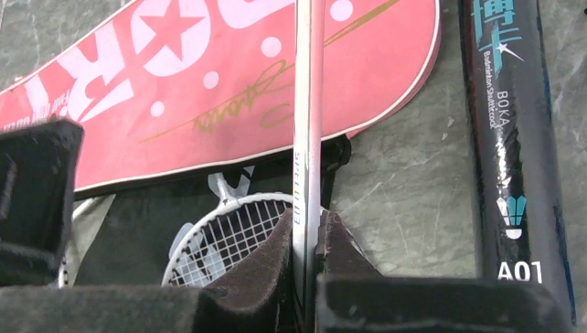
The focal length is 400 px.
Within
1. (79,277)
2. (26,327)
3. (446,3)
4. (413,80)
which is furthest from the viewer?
(79,277)

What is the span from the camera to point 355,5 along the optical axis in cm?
34.6

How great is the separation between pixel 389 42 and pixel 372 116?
0.213 feet

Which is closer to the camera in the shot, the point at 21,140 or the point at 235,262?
the point at 21,140

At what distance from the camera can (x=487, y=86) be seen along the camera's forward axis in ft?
0.966

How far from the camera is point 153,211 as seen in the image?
0.419 m

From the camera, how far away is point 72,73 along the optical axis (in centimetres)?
45.5

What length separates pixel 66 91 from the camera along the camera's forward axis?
456 mm

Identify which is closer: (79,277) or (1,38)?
(79,277)

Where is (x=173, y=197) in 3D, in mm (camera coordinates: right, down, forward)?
(-121, 31, 418)

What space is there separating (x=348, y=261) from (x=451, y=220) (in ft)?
0.908

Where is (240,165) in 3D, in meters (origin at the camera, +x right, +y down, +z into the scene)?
(-0.048, -0.001, 0.374)

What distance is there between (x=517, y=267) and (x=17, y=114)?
1.780 ft

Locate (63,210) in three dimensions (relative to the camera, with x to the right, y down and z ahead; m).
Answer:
(-0.101, 0.020, 0.185)

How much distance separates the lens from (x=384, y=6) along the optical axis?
33.7 centimetres

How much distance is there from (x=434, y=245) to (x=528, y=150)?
0.113m

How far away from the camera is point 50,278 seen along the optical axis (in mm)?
165

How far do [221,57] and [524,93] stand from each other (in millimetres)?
267

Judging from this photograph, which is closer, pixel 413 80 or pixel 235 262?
pixel 413 80

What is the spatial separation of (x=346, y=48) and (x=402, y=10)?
0.057 m

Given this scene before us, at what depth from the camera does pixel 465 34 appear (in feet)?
1.060

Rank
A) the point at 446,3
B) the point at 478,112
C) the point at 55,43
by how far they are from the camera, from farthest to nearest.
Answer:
1. the point at 55,43
2. the point at 446,3
3. the point at 478,112

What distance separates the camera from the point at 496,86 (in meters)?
0.291
